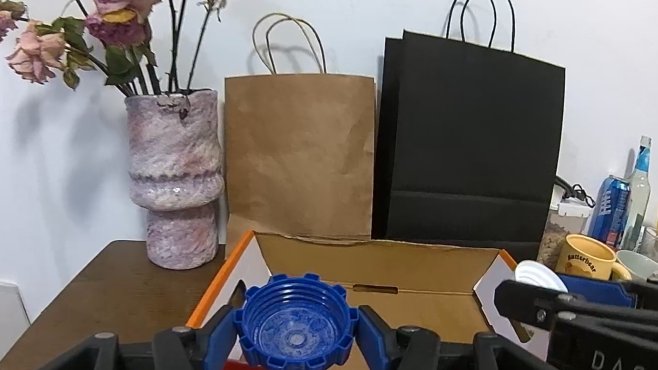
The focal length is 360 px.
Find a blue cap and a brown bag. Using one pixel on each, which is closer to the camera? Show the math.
Blue cap: at (295, 326), depth ≈ 15.0 cm
Brown bag: at (298, 132), depth ≈ 46.1 cm
Comparison: 15.0 < 46.1
Closer: blue cap
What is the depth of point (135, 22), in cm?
28.8
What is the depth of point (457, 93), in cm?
38.8
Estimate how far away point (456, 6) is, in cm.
43.4
